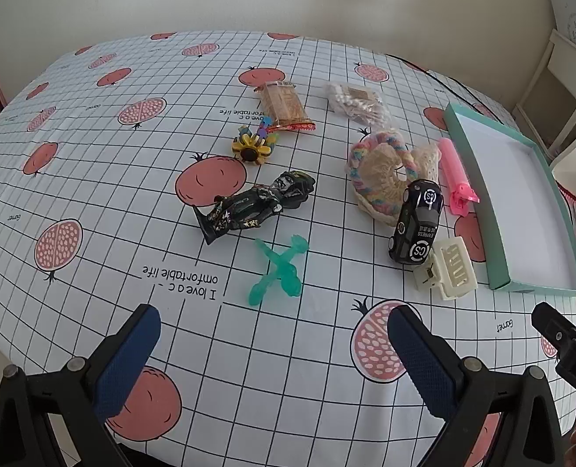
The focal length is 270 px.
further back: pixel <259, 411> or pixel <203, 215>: pixel <203, 215>
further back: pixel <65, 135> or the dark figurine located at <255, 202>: pixel <65, 135>
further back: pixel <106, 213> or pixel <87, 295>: pixel <106, 213>
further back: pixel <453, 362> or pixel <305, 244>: pixel <305, 244>
